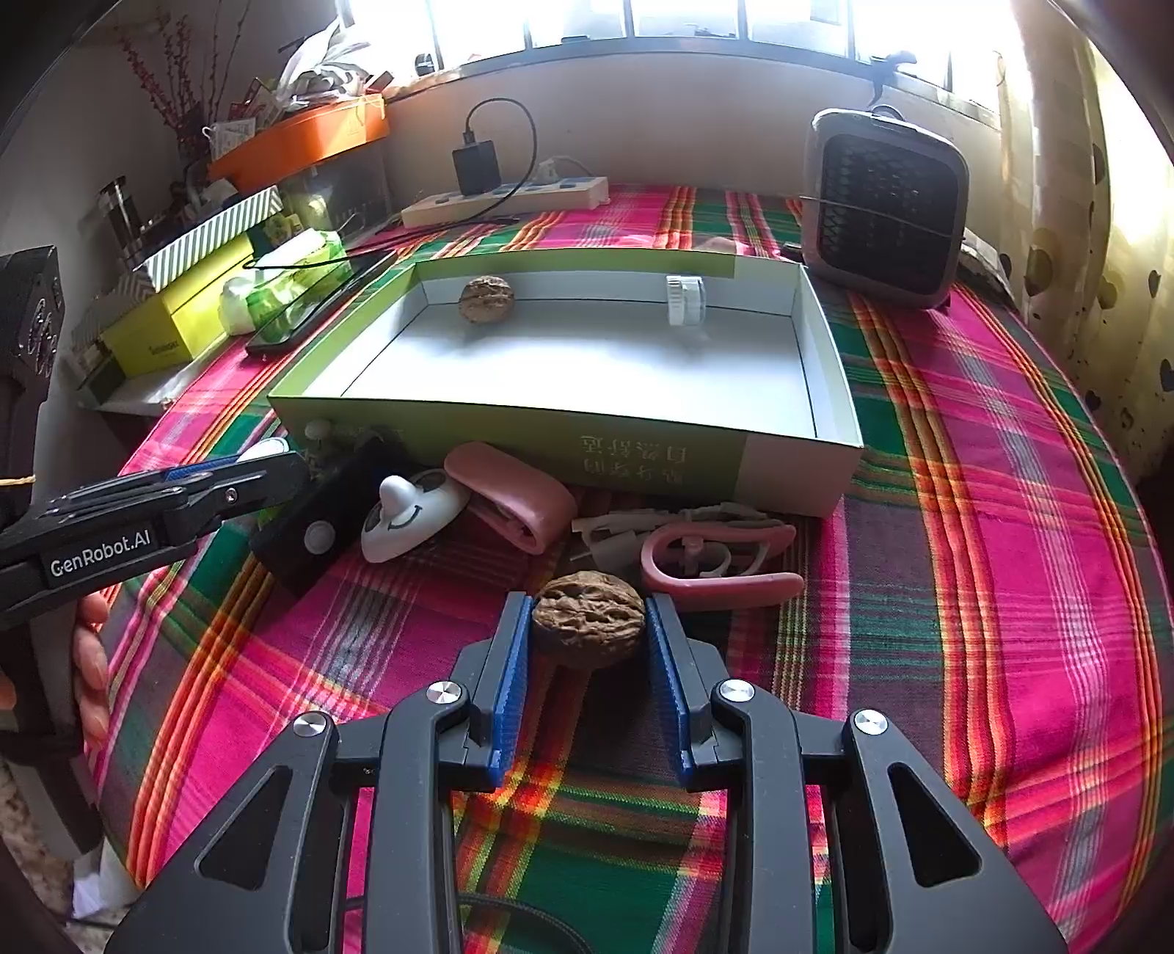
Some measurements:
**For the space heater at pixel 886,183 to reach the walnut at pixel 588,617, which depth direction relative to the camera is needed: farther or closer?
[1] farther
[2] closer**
[2] closer

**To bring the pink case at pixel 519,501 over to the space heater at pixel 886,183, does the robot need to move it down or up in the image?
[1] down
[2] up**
[2] up

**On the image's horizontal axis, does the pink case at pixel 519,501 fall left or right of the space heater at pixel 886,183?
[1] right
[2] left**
[2] left

